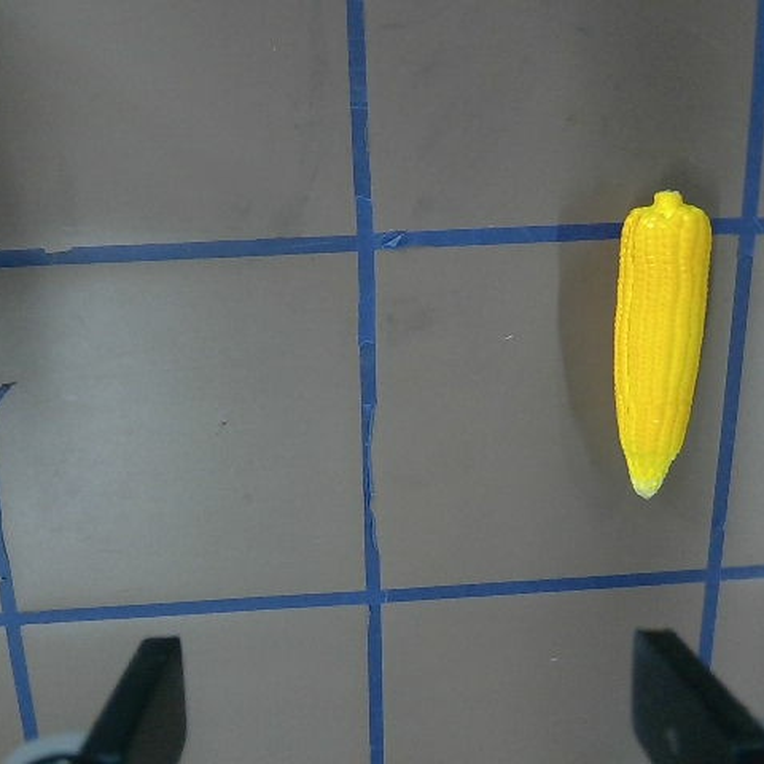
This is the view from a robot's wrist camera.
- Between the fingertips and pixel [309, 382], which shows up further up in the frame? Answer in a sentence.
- Pixel [309, 382] is further up in the frame.
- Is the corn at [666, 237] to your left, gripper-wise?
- Nope.
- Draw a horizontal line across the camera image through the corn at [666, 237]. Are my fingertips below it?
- Yep.
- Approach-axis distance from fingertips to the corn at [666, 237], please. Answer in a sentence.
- For the fingertips to be even with the corn at [666, 237], the arm must advance 26.4 centimeters.
